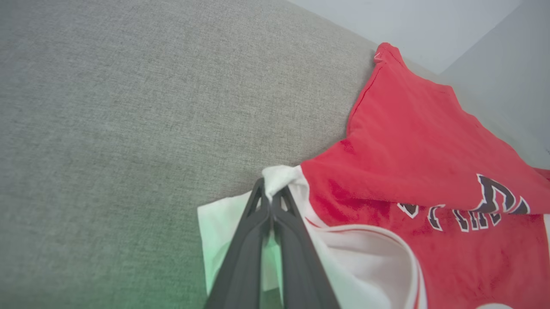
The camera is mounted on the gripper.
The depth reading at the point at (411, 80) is 28 cm.
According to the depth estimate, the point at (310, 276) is 6 cm from the camera.
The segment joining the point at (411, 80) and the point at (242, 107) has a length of 25 cm.
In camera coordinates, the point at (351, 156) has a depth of 17 cm.
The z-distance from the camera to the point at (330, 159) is 16 cm.
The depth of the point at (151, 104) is 13 cm.
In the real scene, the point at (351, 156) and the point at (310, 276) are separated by 13 cm, point to point.
